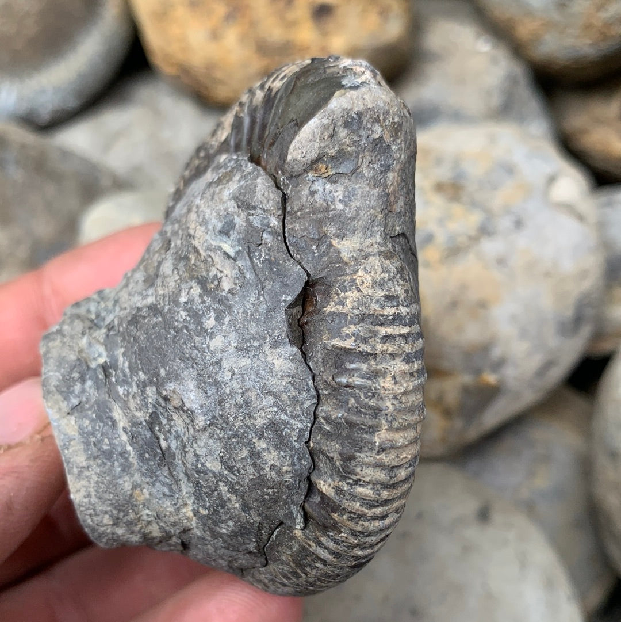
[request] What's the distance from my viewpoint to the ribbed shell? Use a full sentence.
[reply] Judging by eye, the ribbed shell is 0.134 m from the camera.
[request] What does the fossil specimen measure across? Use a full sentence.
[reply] Side to side, the width of the fossil specimen is about 0.053 m.
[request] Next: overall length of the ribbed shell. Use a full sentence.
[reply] The longest side of the ribbed shell is approximately 0.073 m.
